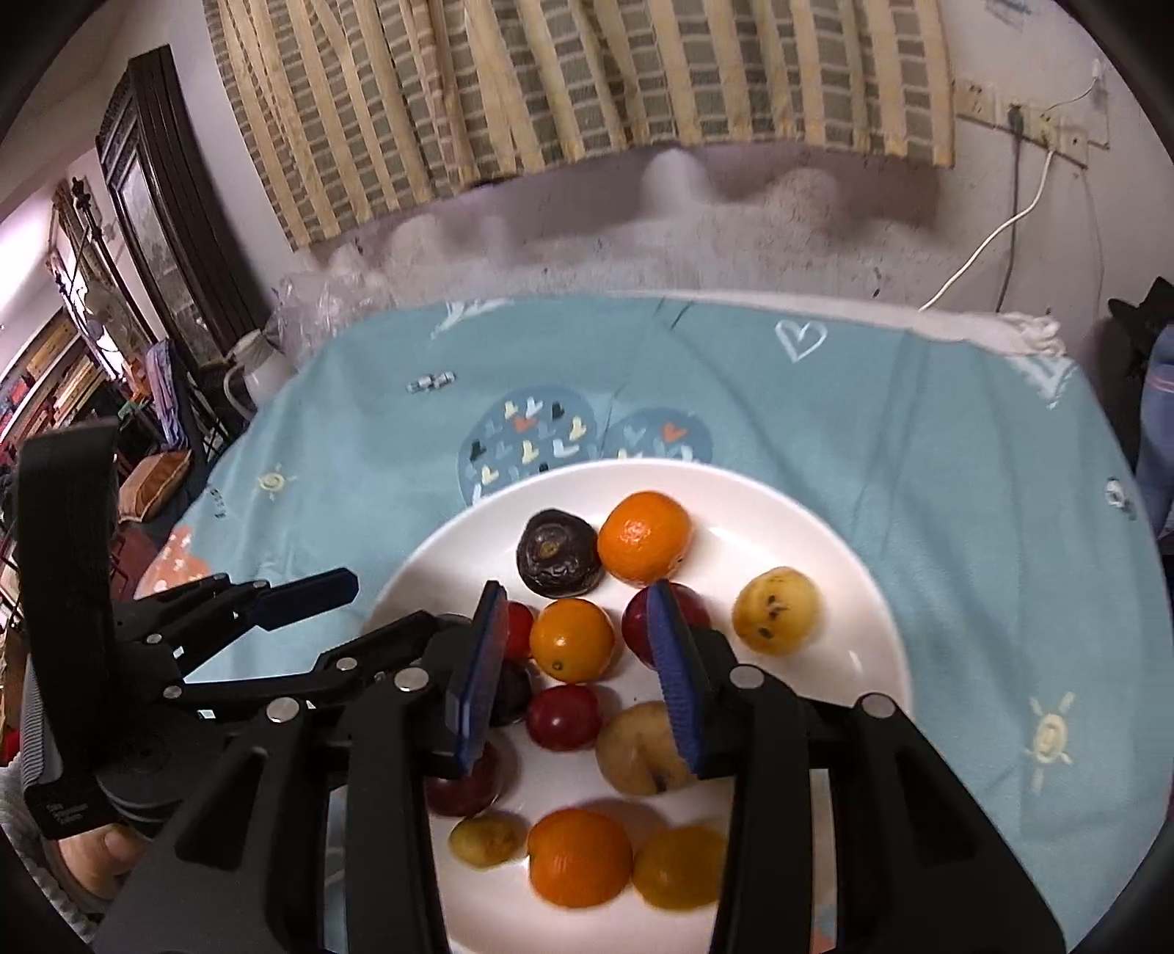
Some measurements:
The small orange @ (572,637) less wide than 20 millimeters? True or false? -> false
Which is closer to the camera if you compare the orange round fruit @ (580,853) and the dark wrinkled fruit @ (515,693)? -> the orange round fruit
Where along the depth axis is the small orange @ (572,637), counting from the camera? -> ~177 millimeters
